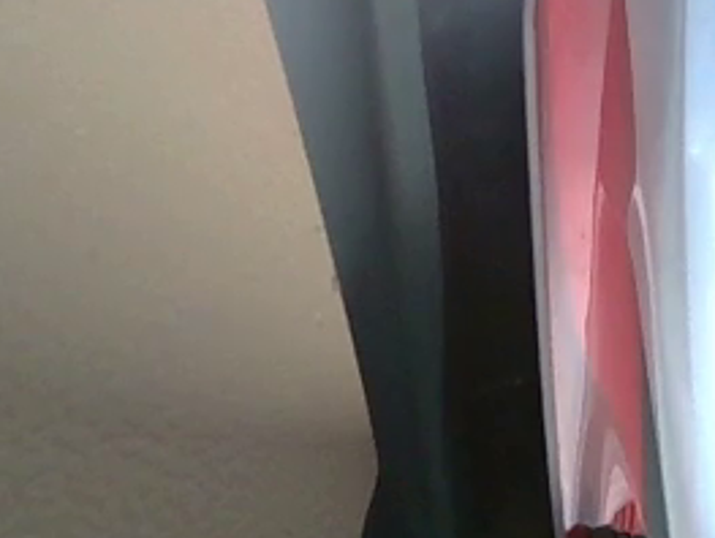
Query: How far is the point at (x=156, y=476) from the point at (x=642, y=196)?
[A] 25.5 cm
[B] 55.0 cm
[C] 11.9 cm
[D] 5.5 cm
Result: [D] 5.5 cm
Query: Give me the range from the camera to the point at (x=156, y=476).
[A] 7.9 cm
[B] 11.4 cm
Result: [A] 7.9 cm
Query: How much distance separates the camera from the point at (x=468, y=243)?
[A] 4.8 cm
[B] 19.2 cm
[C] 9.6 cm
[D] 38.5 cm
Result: [C] 9.6 cm
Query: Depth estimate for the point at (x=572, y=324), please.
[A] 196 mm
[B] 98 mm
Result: [B] 98 mm
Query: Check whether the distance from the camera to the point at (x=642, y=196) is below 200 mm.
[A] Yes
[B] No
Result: [A] Yes
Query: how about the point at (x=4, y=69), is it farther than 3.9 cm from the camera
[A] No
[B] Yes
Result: [B] Yes
